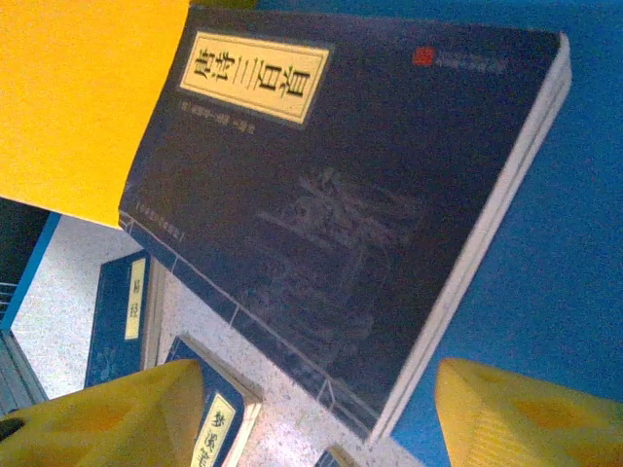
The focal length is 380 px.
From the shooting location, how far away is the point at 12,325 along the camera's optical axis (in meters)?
0.643

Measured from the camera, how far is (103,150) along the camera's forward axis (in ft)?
0.659

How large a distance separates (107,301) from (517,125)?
50.9cm

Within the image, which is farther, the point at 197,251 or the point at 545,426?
the point at 197,251

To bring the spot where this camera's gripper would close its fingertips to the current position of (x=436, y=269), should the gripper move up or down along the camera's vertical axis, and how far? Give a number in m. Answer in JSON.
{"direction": "up", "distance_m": 0.026}

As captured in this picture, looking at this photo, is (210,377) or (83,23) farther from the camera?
(210,377)

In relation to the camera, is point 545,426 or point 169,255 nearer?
point 545,426

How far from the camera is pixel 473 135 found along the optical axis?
9.9 cm

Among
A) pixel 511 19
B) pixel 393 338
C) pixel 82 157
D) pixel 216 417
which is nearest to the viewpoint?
pixel 393 338

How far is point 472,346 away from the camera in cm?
12.0

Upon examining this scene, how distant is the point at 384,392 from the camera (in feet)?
0.340

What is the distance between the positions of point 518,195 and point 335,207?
59mm

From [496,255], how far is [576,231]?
0.023m

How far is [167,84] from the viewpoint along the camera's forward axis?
0.647ft

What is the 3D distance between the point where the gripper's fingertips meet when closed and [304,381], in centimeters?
3.0

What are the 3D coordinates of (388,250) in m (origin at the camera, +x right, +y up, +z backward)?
(0.022, -0.004, -0.109)

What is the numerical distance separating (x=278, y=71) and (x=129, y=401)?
127mm

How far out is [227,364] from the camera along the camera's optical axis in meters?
0.362

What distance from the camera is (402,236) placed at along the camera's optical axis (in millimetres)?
107

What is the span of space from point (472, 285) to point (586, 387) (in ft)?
0.131

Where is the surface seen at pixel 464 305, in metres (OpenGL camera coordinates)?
(0.049, -0.022, -0.123)

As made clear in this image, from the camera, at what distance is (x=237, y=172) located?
15.5 cm

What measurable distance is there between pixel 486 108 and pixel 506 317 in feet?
0.206

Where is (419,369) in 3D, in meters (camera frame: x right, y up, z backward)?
(0.033, -0.041, -0.117)

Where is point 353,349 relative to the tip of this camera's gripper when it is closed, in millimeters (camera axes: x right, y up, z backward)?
(11, 2, -18)

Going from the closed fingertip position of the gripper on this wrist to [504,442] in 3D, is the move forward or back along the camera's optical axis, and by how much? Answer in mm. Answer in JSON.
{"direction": "back", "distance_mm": 32}

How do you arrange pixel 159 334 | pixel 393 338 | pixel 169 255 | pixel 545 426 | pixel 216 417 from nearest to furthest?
pixel 545 426
pixel 393 338
pixel 169 255
pixel 216 417
pixel 159 334
